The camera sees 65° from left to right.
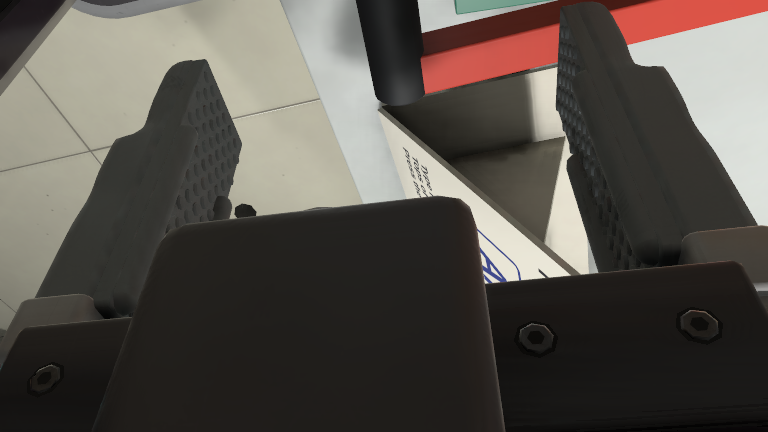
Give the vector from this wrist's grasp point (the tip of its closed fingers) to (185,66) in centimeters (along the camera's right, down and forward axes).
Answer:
(-4.9, -0.2, -0.8)

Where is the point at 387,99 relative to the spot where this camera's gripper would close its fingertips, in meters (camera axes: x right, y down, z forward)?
(0.001, -0.003, 0.038)

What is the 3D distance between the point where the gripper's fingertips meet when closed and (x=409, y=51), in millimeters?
31

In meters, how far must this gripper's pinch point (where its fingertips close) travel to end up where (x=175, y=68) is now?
0.052

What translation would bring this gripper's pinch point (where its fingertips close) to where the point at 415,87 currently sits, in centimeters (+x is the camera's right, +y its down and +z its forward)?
(0.9, -0.6, 3.5)

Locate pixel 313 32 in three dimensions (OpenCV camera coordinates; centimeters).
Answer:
(-3.7, -9.6, 31.4)

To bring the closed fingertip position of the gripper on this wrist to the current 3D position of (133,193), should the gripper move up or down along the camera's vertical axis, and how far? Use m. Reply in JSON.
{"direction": "down", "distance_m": 0.030}

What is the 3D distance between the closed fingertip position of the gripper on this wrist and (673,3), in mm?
101

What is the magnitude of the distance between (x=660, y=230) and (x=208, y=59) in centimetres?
124.9

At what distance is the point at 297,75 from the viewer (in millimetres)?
1253

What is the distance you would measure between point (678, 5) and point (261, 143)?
4.115 feet

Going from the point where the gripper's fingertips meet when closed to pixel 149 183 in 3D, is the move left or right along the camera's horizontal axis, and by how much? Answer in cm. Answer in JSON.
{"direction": "left", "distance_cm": 4.6}

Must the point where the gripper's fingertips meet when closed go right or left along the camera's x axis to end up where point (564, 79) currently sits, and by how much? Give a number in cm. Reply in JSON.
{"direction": "right", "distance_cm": 4.2}

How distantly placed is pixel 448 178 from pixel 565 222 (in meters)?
0.148

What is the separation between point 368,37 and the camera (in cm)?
17.9

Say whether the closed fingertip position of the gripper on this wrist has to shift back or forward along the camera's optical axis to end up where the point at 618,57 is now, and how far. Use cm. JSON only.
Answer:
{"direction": "back", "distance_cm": 3.3}

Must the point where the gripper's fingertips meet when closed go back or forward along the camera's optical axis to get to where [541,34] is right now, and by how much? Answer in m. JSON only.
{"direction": "forward", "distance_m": 0.033}

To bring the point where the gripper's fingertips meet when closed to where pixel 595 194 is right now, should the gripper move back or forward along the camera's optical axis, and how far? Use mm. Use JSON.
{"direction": "back", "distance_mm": 32}

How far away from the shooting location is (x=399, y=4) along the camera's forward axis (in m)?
0.169

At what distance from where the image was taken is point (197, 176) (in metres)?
0.137
